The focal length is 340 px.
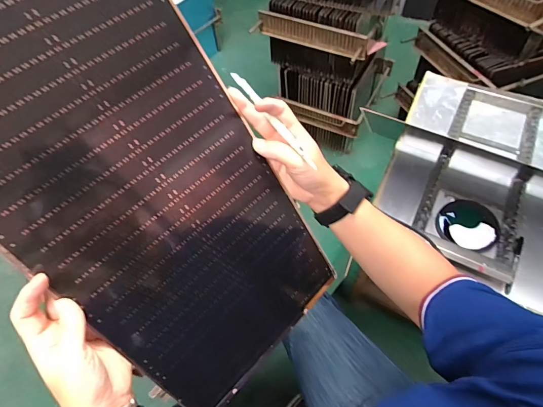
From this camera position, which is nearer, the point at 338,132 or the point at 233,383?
the point at 233,383

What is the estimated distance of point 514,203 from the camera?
0.779m

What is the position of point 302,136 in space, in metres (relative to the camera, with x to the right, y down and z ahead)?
(0.035, -0.076, 0.393)

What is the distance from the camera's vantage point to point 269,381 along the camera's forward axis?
3.464ft

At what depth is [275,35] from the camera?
4.330ft

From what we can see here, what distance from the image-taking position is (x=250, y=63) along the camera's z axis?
6.951ft

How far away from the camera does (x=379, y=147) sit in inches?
58.15

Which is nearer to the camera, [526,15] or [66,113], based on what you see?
[66,113]

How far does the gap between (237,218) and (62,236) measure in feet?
0.558

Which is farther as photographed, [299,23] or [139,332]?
[299,23]

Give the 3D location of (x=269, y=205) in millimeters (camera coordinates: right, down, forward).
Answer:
(-2, 2, 414)

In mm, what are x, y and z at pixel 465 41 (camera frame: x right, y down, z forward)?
(662, -551, 1175)

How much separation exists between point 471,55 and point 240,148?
1127 mm

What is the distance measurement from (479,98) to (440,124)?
0.165 metres

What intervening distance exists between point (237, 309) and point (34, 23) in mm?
332

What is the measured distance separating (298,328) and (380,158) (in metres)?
1.041

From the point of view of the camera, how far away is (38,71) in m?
0.274

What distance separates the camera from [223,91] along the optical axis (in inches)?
14.35

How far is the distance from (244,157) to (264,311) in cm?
19.3

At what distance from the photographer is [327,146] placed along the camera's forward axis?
1635mm

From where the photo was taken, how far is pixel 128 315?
0.337 metres

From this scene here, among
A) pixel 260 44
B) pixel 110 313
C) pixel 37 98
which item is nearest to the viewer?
pixel 37 98

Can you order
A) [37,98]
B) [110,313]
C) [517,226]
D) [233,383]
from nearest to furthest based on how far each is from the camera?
[37,98] < [110,313] < [233,383] < [517,226]
